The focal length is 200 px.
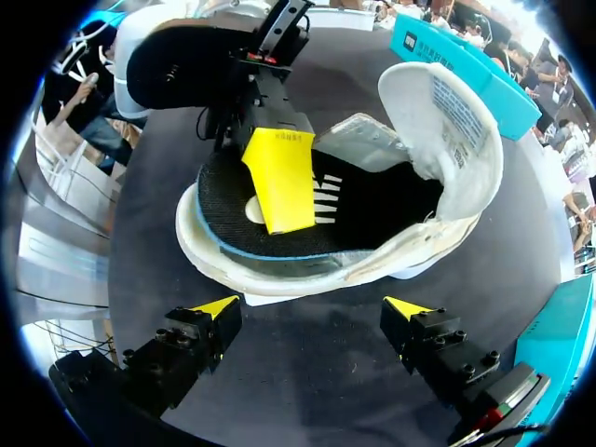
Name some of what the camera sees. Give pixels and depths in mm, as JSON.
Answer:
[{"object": "insole", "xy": [219, 196], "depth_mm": 71}]

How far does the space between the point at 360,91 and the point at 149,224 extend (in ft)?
1.283

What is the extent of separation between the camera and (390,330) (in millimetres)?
94

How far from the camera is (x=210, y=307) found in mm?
85

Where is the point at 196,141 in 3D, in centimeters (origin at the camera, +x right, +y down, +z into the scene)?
(-17.5, -13.4, 24.0)

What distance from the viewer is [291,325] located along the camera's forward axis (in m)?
0.170

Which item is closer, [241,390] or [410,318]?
[410,318]

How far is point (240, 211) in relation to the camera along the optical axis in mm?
74

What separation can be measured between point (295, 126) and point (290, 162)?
0.052 ft

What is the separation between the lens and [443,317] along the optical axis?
67 millimetres

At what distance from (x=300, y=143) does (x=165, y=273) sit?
0.221m

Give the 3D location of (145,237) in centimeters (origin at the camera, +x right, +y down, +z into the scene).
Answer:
(-22.5, 1.1, 19.6)

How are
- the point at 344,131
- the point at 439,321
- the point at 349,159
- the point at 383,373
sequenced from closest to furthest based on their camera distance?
the point at 439,321 < the point at 344,131 < the point at 349,159 < the point at 383,373

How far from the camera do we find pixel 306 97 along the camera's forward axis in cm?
26.3

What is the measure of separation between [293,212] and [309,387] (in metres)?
0.181

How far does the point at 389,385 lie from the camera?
0.481 feet

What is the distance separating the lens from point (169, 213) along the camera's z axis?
0.205 m
